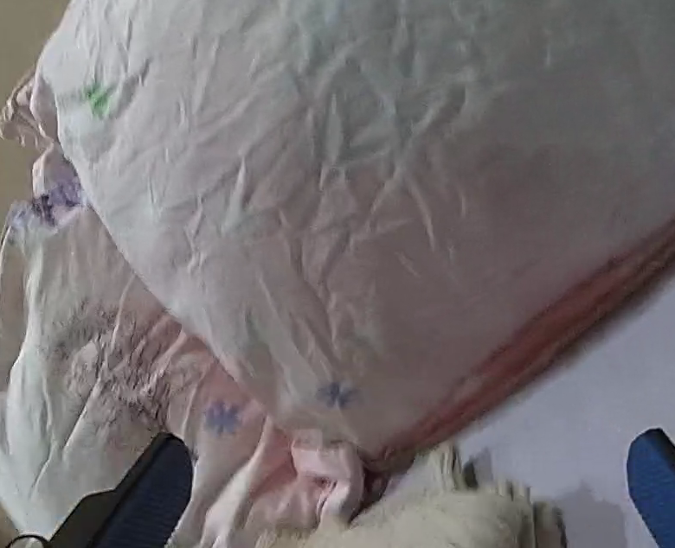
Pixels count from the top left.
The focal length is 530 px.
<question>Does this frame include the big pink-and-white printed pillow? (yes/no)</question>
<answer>Yes</answer>
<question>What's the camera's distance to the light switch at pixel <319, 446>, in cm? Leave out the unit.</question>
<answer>Light switch not visible</answer>
